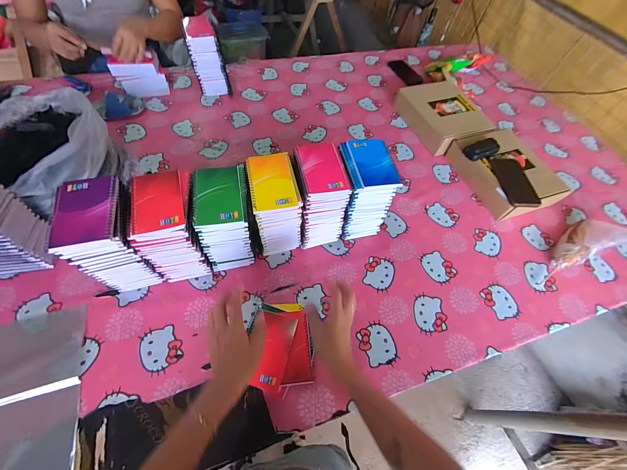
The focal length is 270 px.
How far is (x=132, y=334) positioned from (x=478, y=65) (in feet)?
5.16

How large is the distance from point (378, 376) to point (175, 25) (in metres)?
1.29

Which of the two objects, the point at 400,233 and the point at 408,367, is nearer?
the point at 408,367

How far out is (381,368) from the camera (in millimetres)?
558

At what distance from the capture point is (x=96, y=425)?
0.47m

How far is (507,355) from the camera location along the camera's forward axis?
152.6 centimetres

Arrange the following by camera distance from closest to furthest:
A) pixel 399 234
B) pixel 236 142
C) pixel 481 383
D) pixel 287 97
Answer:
1. pixel 399 234
2. pixel 236 142
3. pixel 287 97
4. pixel 481 383

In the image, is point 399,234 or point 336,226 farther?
point 399,234

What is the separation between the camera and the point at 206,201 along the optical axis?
493 mm

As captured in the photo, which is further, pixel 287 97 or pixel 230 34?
pixel 230 34

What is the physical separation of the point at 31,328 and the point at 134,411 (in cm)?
28.1

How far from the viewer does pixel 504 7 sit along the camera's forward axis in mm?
1441

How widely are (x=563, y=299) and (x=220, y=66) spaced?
47.23 inches

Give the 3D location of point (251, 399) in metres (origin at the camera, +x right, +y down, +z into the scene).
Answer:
(-0.116, 0.309, 0.513)

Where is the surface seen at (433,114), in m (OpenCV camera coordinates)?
(0.386, -0.388, 0.879)

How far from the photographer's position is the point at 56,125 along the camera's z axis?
648mm

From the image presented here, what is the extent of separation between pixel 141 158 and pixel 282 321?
638 mm

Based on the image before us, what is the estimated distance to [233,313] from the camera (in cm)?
43.8

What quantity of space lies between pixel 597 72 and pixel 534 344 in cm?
131.8

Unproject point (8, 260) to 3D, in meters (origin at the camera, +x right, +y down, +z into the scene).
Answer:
(-0.618, 0.052, 0.554)

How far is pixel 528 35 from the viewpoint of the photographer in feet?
4.45

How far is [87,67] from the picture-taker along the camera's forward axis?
1125 mm

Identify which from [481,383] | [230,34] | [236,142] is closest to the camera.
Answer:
[236,142]
